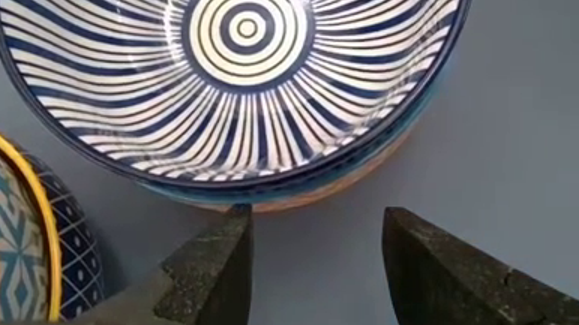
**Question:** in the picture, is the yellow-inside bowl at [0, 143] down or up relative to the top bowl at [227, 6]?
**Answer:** Down.

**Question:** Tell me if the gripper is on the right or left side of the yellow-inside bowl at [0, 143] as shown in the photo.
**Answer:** Right.

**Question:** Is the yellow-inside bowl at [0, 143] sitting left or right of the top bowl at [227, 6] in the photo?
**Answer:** Left.

